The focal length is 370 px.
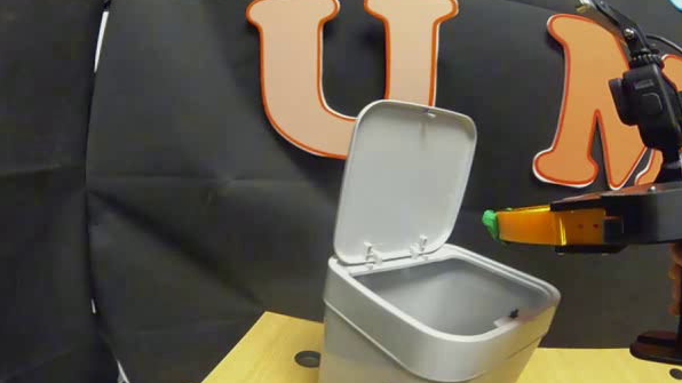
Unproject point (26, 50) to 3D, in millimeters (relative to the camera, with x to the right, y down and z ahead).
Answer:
(-476, -275, 376)

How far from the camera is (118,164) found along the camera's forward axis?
22.50 inches

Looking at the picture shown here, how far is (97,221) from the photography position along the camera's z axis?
1.925 feet

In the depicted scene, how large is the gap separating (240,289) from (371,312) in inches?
19.00

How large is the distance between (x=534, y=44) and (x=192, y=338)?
95.2 cm

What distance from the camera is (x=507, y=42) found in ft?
1.587

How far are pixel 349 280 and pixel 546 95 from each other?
1.439ft

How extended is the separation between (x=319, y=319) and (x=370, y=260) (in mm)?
389

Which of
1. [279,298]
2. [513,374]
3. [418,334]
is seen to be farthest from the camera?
[279,298]

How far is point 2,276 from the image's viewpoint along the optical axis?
379mm

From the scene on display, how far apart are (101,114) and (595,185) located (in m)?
0.868

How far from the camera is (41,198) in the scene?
46.4 cm

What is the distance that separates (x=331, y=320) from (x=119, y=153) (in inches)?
19.38

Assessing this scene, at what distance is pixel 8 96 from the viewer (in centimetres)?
36.6

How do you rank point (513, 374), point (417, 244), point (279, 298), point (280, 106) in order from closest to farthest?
point (513, 374) → point (417, 244) → point (280, 106) → point (279, 298)

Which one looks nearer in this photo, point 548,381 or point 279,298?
point 548,381

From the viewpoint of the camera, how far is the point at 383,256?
0.453 meters

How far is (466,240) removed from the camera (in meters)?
0.592

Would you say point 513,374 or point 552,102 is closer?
point 513,374

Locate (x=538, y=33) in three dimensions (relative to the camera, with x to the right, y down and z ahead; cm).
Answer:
(31.9, -28.7, 46.9)

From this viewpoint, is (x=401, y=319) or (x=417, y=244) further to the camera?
(x=417, y=244)

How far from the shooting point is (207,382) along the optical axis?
0.515m

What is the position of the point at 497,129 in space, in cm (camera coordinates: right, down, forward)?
(24.2, -11.1, 52.5)
